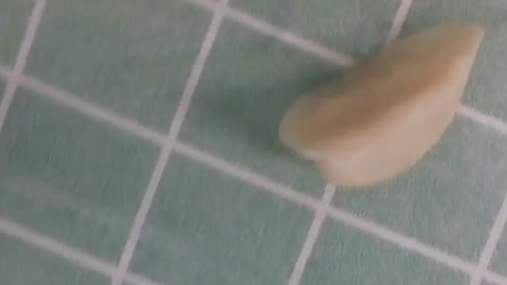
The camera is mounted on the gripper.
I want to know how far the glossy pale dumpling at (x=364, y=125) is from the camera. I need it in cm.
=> Maybe 21.0 cm.
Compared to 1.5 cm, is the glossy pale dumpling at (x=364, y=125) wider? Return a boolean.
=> True
